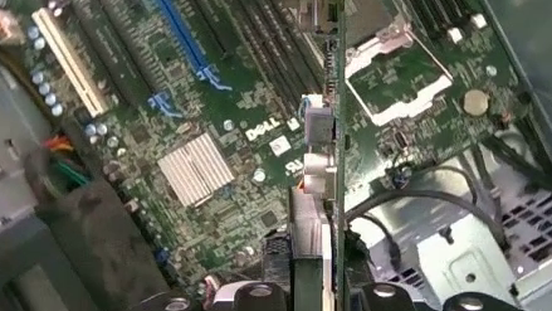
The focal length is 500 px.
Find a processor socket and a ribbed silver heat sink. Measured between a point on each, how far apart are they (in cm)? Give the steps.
Processor socket: pixel (399, 67), depth ≈ 37.5 cm
Ribbed silver heat sink: pixel (198, 170), depth ≈ 37.1 cm
Gap in the image plane ≈ 17.0 cm
Depth gap = 37.5 − 37.1 = 0.4 cm
Straight-line distance = √(gap in the image plane² + depth gap²) = √(17.0² + 0.4²) = 17.0 cm
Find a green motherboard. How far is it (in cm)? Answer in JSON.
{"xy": [255, 130], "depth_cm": 37.6}
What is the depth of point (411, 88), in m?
0.377
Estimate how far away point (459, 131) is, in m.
0.381
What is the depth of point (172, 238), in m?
0.381
